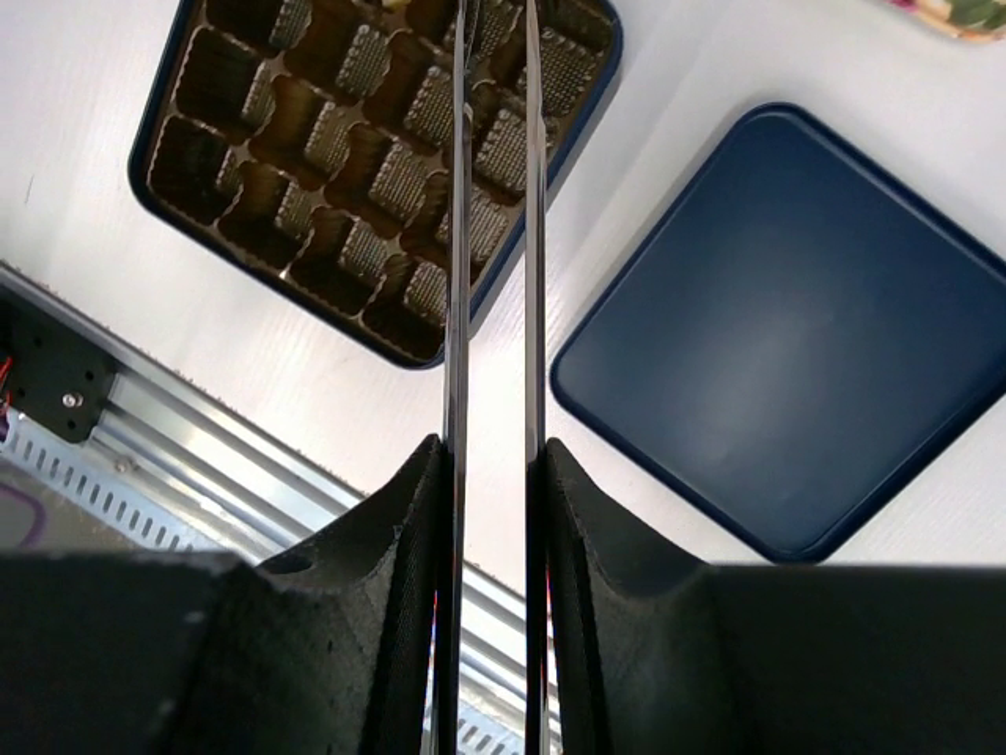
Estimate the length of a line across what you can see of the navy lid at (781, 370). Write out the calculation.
Physical span ≈ 18.6 cm
Edges: (687, 496), (915, 195)
Span in the image = √((915 − 687)² + (496 − 195)²) = 378 px
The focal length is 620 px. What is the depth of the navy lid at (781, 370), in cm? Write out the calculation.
Depth = focal length × physical span / span in the image = 620 × 18.6 / 378 = 30.5 cm
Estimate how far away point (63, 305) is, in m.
0.388
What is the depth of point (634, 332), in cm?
32.7
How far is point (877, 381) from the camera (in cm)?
31.2
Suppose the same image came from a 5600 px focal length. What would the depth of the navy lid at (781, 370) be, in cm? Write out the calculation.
Depth = focal length × physical span / span in the image = 5600 × 18.6 / 378 = 275.6 cm
